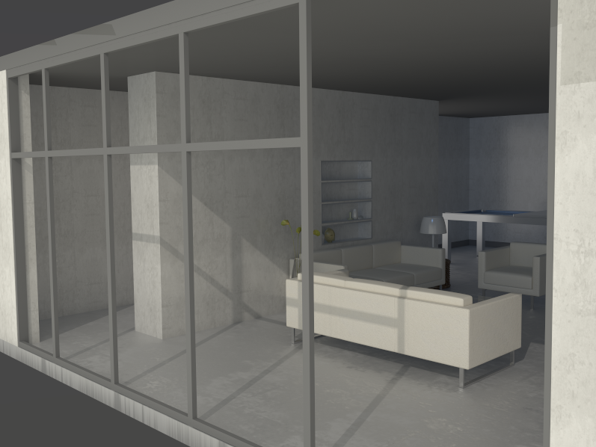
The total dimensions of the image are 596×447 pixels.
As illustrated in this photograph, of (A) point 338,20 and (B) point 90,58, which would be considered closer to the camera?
(A) point 338,20

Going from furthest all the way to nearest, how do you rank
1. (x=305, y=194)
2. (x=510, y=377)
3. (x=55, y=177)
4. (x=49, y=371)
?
(x=55, y=177) → (x=49, y=371) → (x=510, y=377) → (x=305, y=194)

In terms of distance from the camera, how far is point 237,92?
674cm

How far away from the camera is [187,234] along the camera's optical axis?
13.3 ft

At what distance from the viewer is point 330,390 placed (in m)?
4.81

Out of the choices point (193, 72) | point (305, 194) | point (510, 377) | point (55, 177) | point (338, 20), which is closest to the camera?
point (305, 194)

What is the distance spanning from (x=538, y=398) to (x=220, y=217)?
3437 millimetres

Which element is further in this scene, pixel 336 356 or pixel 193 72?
pixel 193 72

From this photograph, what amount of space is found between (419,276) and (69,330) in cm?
388

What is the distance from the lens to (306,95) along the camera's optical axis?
10.7 feet

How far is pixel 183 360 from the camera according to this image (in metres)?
5.57

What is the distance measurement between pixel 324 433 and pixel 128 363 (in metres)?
2.15

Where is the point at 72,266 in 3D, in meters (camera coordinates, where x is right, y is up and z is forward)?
(-2.49, -0.48, 7.32)

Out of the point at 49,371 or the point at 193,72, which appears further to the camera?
the point at 193,72

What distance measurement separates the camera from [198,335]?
6.41 meters

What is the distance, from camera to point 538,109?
11.1 meters

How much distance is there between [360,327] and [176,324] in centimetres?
191

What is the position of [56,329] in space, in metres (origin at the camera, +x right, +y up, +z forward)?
(-2.01, -0.88, 5.50)

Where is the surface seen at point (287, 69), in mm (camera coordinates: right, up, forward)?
(-96, 1406, 6017)

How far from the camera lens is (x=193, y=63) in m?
5.63

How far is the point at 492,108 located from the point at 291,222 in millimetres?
4902

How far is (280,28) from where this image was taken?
4.20 m

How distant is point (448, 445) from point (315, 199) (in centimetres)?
414
